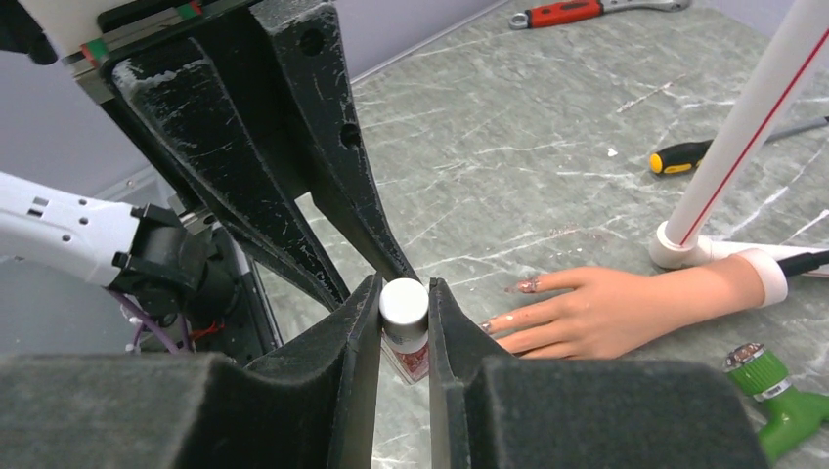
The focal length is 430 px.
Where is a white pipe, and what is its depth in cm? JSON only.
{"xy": [790, 61], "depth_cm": 20.9}
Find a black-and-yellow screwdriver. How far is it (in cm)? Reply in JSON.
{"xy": [677, 158], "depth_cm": 44.7}
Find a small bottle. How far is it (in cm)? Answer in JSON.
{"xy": [404, 295], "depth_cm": 12.8}
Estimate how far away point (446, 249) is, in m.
0.477
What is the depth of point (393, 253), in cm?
16.0
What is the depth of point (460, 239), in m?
0.480
